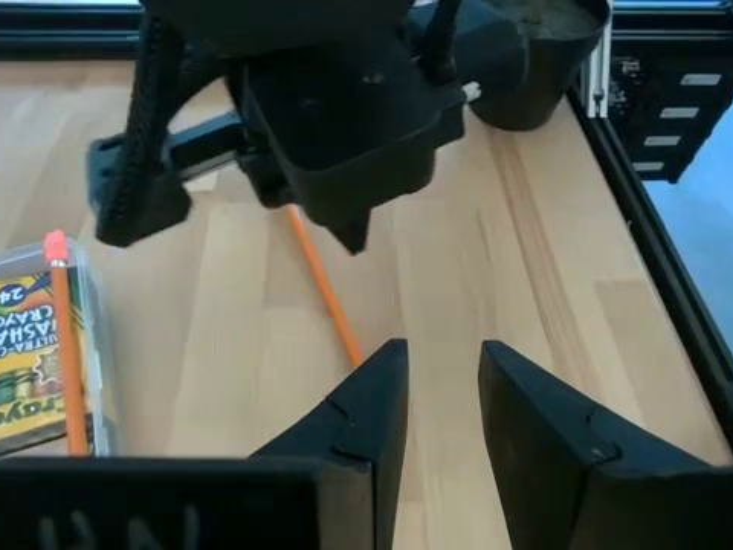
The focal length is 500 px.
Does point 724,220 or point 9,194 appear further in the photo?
point 724,220

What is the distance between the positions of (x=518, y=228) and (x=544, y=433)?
0.336m

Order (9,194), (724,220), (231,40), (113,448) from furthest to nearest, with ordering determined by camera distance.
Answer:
(724,220) > (9,194) > (113,448) > (231,40)

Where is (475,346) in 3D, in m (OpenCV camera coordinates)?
(0.072, 0.047, 0.322)

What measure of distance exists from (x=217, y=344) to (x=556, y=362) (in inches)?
8.67

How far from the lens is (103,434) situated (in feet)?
0.859

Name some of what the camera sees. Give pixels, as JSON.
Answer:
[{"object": "pink eraser", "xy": [55, 246]}]

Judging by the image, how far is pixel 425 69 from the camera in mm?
153

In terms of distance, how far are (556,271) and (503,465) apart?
29.8cm

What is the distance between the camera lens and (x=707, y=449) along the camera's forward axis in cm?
28.0

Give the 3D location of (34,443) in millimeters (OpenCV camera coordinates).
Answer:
(-170, 87, 263)

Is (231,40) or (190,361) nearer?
(231,40)

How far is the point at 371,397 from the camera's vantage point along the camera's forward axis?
7.7cm

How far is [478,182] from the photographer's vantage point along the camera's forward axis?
0.412 m

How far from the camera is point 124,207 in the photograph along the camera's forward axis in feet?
0.583

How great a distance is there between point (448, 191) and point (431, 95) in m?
0.264

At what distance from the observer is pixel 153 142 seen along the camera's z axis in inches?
6.66

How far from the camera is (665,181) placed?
653 mm
